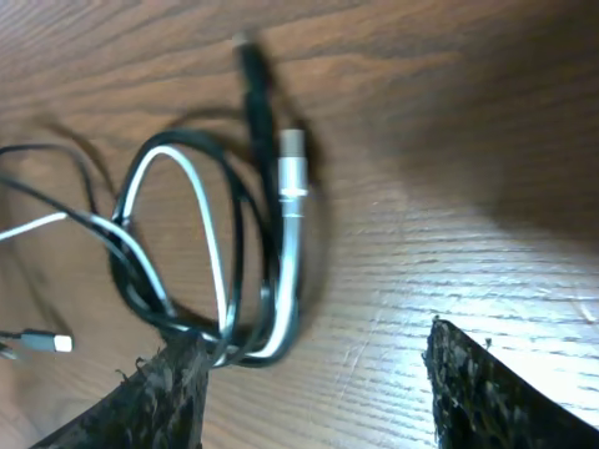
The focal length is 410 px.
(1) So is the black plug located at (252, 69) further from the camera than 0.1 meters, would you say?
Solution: yes
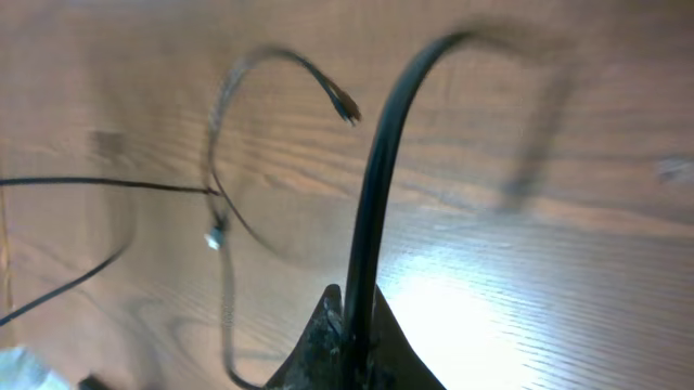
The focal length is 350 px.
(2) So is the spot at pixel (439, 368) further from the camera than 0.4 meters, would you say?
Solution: no
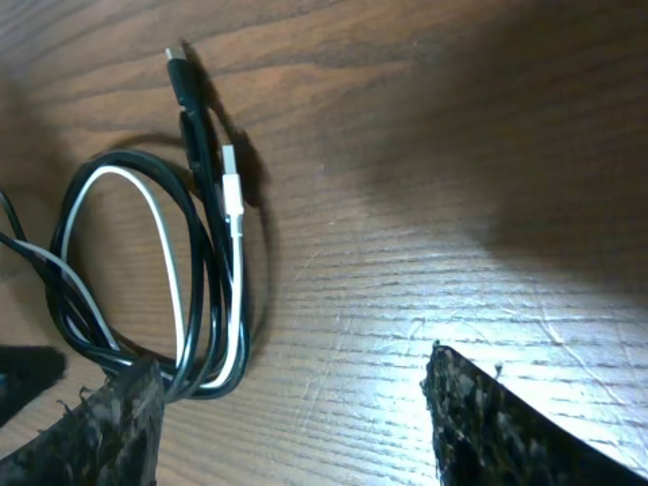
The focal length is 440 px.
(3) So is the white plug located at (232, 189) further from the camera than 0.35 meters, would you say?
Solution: no
